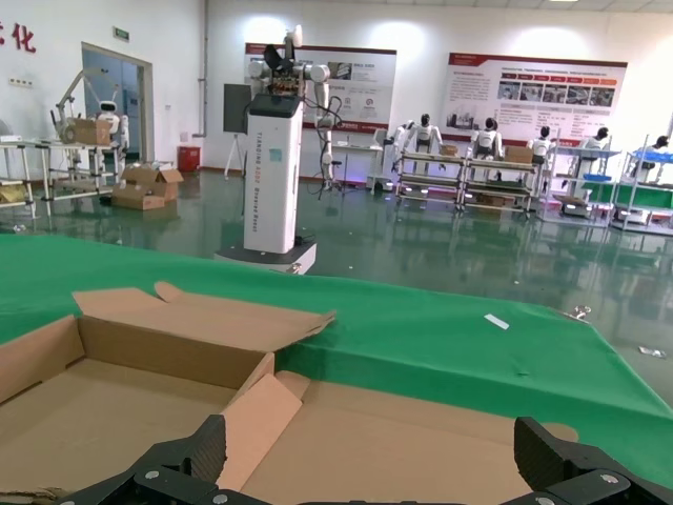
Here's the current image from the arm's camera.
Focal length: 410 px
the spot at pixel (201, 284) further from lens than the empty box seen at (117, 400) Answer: Yep
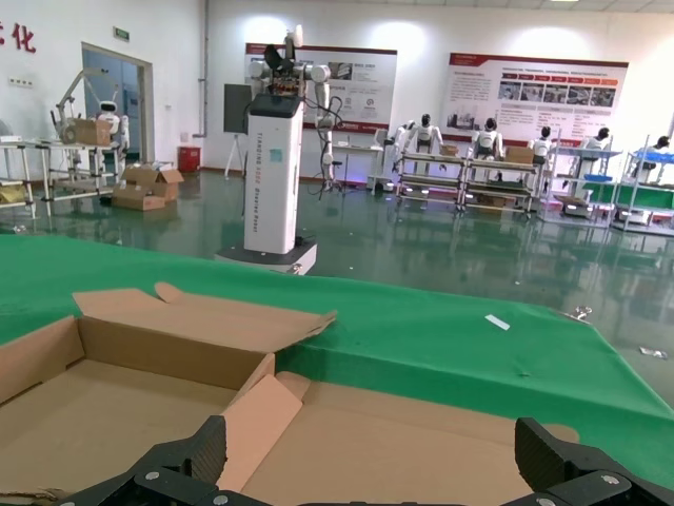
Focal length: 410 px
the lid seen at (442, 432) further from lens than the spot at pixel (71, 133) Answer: Nope
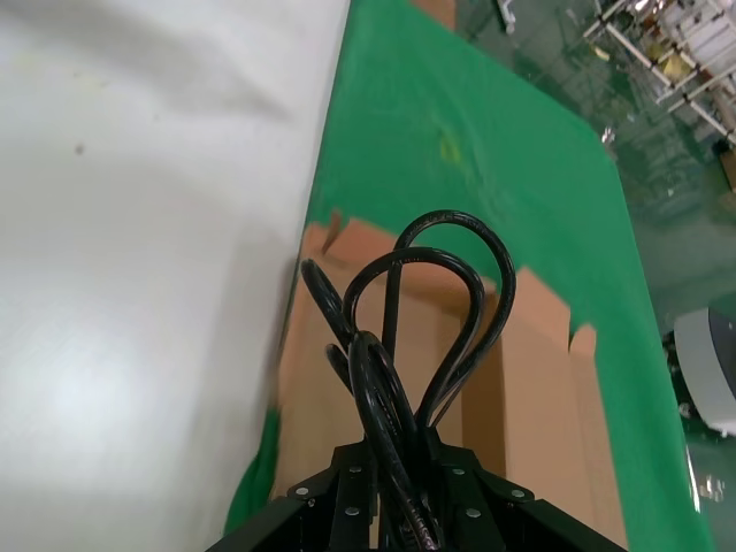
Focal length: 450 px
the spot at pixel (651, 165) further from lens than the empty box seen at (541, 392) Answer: Yep
